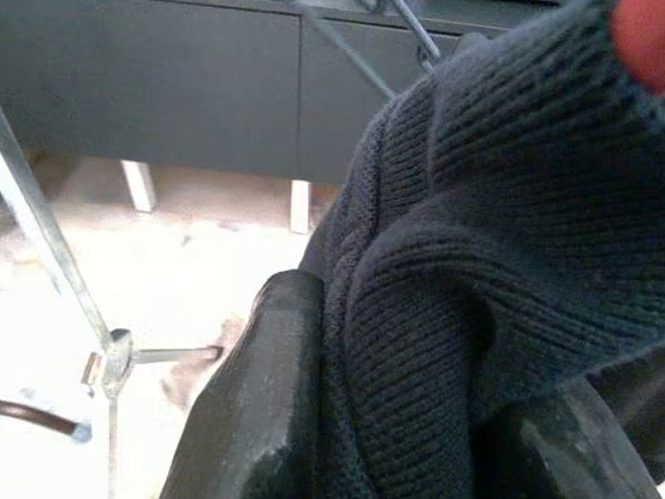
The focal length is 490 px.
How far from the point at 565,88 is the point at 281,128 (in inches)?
32.33

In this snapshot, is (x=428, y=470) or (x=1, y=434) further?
(x=1, y=434)

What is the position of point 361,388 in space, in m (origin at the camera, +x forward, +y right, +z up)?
(0.061, 0.004, -0.018)

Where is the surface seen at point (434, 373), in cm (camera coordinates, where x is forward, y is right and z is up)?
(5.8, 1.2, -1.5)

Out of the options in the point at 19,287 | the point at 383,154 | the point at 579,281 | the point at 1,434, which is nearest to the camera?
the point at 579,281

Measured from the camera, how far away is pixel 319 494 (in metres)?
0.06

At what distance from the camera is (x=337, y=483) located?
0.06 meters

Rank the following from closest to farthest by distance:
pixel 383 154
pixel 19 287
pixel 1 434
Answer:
pixel 383 154
pixel 1 434
pixel 19 287

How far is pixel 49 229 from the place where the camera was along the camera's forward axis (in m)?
0.41

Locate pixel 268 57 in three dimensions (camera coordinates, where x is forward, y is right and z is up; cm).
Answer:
(76.3, -9.8, 29.7)

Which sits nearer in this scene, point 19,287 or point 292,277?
point 292,277

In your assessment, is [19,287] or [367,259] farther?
[19,287]

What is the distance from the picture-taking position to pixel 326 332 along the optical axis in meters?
0.07

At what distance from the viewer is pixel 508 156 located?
54 mm

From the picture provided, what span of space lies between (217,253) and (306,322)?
0.99 meters

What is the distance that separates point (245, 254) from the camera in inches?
40.70

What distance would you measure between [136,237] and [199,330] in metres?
0.29

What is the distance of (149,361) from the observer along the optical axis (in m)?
0.64

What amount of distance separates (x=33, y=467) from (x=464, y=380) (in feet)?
2.76

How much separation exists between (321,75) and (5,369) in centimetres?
70.6

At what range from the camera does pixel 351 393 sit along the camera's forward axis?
0.06m

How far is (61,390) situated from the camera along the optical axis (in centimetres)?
79.5
